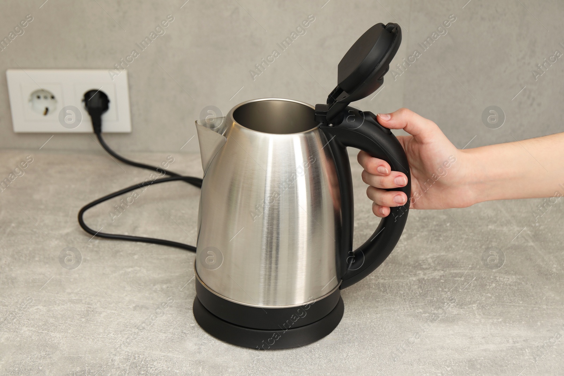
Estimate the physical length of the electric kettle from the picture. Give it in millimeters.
312
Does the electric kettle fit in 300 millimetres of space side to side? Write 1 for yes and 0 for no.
1
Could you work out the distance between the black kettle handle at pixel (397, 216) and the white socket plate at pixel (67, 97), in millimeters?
584
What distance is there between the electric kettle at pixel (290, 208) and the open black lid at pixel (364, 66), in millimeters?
138
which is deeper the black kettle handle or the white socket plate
white socket plate
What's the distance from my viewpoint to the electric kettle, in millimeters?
659
